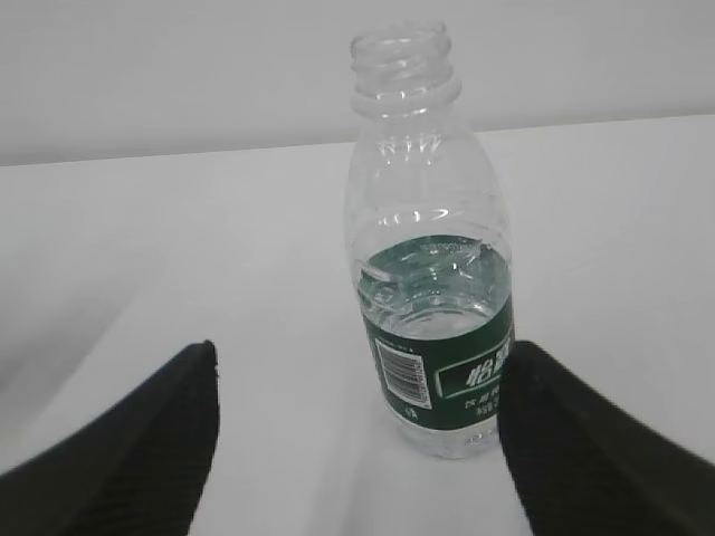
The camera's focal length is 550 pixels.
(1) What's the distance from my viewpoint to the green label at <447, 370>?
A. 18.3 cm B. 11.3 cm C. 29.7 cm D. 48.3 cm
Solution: A. 18.3 cm
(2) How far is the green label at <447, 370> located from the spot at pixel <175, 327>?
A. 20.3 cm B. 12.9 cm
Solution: A. 20.3 cm
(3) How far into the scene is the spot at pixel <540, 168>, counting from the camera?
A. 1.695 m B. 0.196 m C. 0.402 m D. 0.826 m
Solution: C. 0.402 m
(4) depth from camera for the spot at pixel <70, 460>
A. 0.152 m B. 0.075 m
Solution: B. 0.075 m
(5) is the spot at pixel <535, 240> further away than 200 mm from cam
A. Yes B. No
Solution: A. Yes
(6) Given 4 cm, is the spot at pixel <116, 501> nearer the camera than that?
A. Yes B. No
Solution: B. No
